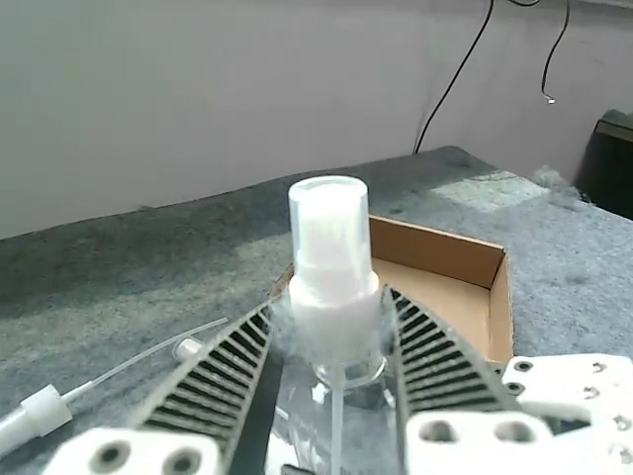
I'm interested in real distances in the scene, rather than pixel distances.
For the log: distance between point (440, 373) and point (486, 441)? 0.021 m.
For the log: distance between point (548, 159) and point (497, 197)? 0.500 m.
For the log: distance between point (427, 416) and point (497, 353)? 0.252 m.
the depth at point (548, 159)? 0.987 m.
